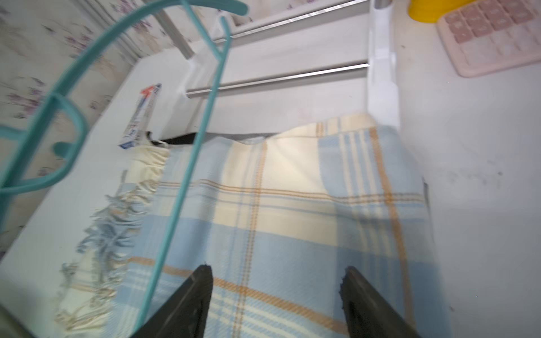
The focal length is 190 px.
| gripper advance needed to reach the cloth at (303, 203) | 4.1 inches |
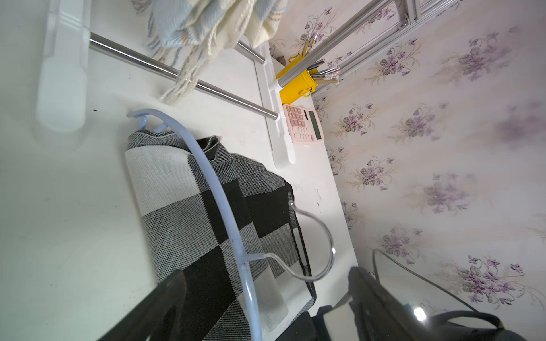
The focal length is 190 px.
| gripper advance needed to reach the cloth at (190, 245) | 4.4 inches |
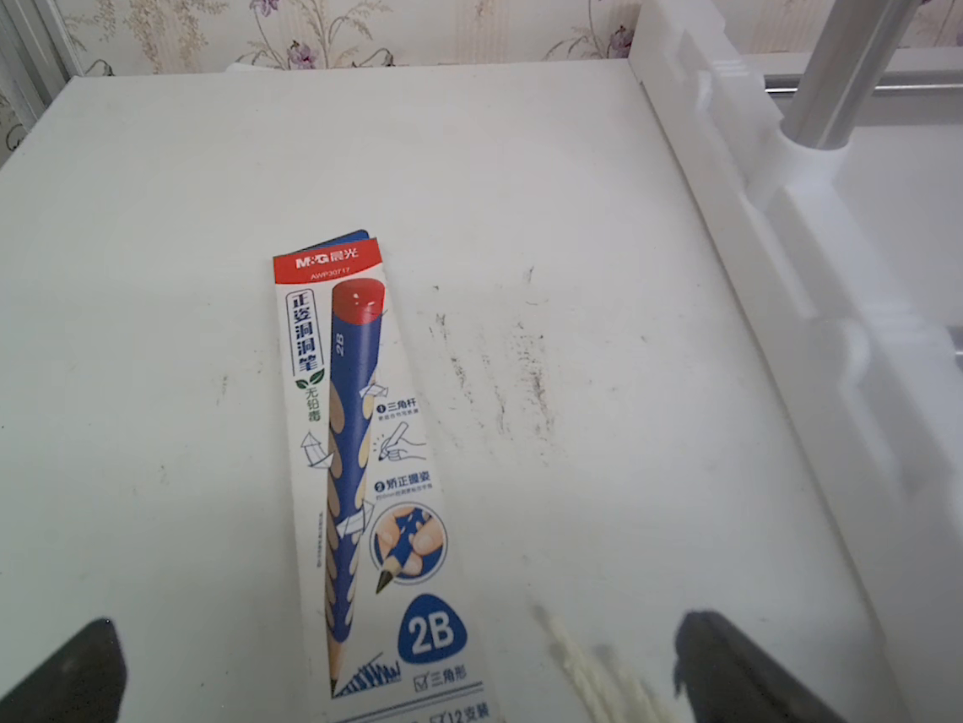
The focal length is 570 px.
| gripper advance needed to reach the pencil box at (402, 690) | 1.1 inches |
